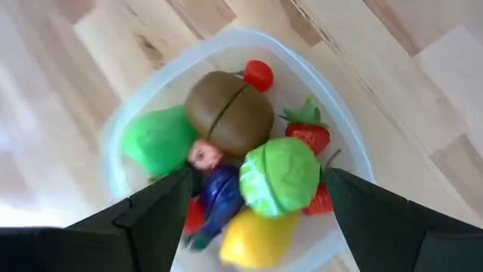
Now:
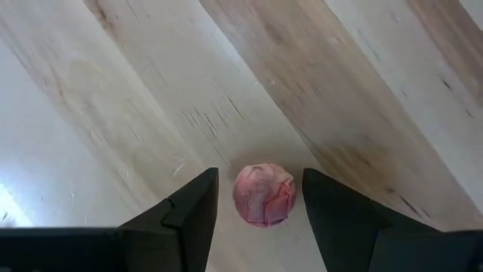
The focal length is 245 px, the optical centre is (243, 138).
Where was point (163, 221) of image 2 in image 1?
on the gripper
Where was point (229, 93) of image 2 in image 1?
out of view
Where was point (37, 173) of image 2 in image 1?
out of view
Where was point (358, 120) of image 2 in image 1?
out of view
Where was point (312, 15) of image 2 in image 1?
out of view
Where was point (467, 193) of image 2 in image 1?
out of view
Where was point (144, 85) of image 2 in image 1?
out of view
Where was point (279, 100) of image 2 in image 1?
out of view
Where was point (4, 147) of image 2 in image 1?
out of view
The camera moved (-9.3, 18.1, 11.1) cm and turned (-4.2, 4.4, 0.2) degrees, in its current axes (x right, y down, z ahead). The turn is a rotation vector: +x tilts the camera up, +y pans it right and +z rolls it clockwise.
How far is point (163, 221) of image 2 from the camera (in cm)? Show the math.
Match in image 1: it moves with the camera, so can't triangulate
Estimated depth ≈ 6.0 cm
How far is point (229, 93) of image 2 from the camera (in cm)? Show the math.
Match in image 1: out of view, so can't triangulate
Estimated depth ≈ 11.0 cm
